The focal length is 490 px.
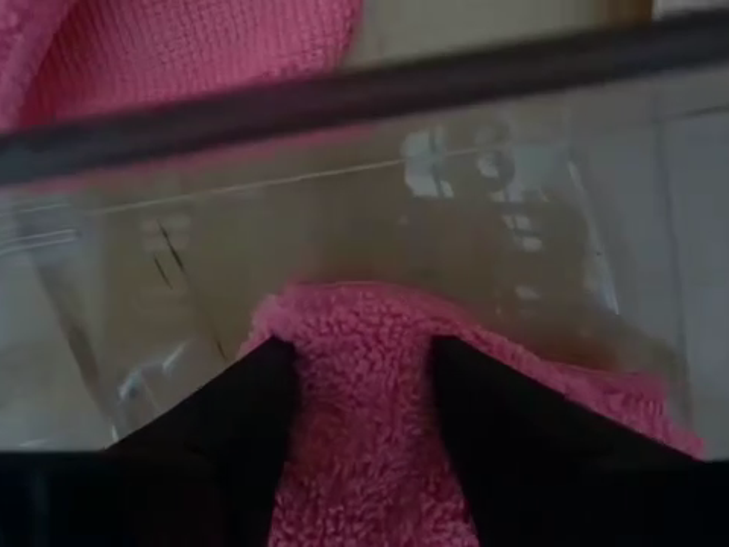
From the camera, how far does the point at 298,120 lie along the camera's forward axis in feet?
0.332

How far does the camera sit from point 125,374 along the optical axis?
11.3 centimetres

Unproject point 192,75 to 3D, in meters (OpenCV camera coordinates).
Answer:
(-0.031, -0.036, 0.087)

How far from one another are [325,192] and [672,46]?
0.078 metres

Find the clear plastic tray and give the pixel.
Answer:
(66, 304)

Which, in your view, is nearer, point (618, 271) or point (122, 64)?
point (122, 64)

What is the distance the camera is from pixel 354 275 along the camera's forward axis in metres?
0.113

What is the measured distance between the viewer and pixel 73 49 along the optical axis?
8.0cm

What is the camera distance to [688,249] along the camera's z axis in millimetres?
119

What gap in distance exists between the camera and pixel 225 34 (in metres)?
0.088

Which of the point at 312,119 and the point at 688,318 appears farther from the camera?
the point at 688,318

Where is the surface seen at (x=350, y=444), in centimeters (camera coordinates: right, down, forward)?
(-0.3, 3.4, 9.7)

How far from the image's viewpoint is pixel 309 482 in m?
0.096

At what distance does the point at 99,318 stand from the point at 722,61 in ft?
0.481

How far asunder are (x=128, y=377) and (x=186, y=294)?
26 millimetres

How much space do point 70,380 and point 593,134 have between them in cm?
13.2

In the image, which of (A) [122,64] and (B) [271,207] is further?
(B) [271,207]

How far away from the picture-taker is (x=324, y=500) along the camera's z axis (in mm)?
96
